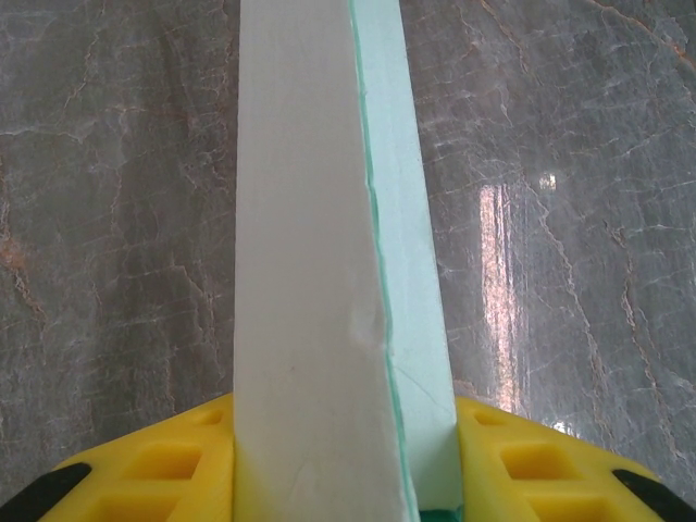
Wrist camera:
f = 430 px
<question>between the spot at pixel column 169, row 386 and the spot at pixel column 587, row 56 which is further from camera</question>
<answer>spot at pixel column 587, row 56</answer>
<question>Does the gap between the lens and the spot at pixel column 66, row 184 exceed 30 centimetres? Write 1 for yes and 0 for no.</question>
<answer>0</answer>
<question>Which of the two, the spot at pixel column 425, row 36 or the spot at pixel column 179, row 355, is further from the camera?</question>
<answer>spot at pixel column 425, row 36</answer>
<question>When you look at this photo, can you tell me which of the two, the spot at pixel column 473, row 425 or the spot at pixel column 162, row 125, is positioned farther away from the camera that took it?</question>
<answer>spot at pixel column 162, row 125</answer>
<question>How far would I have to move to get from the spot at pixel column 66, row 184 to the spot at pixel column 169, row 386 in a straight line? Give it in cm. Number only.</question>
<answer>11</answer>
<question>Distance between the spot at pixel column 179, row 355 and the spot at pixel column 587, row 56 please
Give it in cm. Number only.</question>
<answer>27</answer>
